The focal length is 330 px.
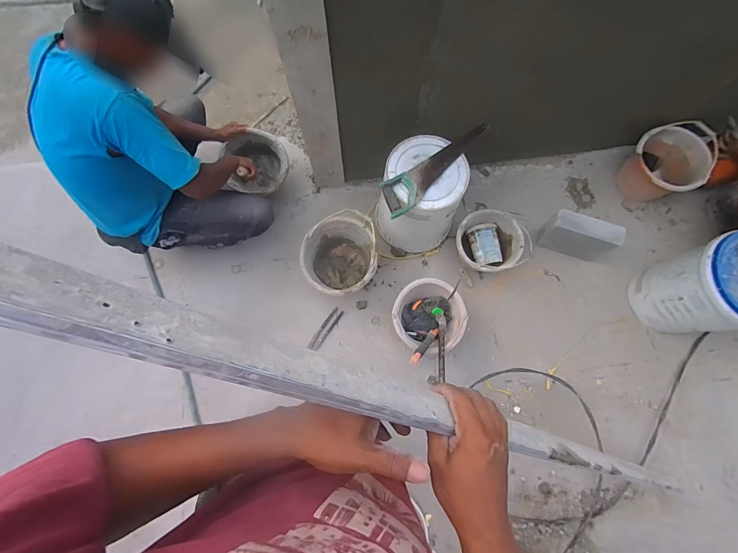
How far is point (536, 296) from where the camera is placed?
1.316 m

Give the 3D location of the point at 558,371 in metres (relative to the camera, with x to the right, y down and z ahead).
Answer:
(0.704, 0.351, 1.230)

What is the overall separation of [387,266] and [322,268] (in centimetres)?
26.8

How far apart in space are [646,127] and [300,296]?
1543 mm

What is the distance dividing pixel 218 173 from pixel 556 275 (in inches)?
49.47

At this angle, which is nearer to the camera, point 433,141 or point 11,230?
point 433,141

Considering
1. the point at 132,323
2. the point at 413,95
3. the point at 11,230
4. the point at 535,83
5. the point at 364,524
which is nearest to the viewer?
the point at 132,323

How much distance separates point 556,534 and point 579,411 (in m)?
0.414

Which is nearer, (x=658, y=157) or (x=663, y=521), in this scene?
(x=663, y=521)

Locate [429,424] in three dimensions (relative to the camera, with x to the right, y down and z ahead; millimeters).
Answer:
(56, 138, 309)

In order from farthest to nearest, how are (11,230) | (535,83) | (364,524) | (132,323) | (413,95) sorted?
(11,230) → (535,83) → (413,95) → (364,524) → (132,323)

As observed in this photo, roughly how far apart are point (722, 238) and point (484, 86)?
855 mm

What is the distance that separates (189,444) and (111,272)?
1243mm

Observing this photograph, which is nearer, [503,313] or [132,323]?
[132,323]

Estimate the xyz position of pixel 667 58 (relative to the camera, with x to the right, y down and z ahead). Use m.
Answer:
(1.011, -0.739, 1.123)

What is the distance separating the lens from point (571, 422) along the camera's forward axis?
3.729 ft

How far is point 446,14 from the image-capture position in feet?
2.589

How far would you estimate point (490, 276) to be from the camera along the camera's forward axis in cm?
129.7

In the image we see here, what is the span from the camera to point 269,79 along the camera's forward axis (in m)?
1.551

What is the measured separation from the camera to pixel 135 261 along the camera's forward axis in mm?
1264

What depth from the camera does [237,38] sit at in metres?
1.451

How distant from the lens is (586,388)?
3.978 ft

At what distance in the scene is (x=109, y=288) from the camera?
0.179 m
